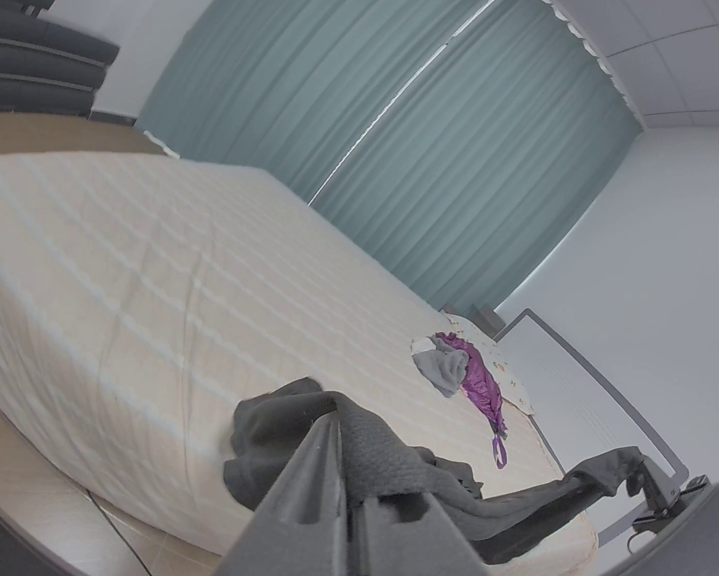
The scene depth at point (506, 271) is 2.0 meters.
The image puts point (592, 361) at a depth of 1.1 meters.
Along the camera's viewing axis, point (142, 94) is 1.4 meters out.
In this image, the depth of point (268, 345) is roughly 0.4 meters.
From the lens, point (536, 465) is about 0.8 meters away.
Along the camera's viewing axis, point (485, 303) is 2.1 meters out.
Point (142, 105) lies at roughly 1.5 meters from the camera.
